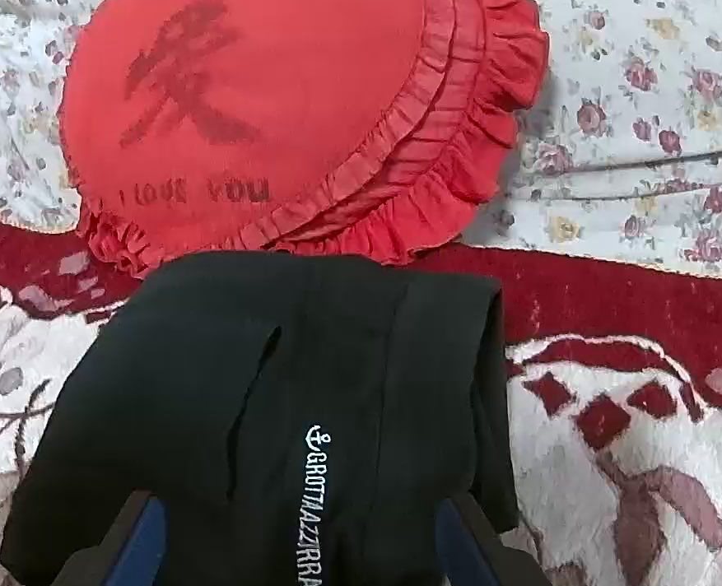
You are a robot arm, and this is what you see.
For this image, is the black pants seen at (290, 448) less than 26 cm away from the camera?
Yes
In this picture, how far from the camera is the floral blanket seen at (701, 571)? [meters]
0.153 m or so.
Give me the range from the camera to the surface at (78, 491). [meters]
Approximately 0.169 m.
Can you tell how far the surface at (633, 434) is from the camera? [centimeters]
20.6 cm.
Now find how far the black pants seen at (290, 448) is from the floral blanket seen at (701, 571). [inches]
Estimated: 7.2 in.
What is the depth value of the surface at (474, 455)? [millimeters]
Close to 168 mm.
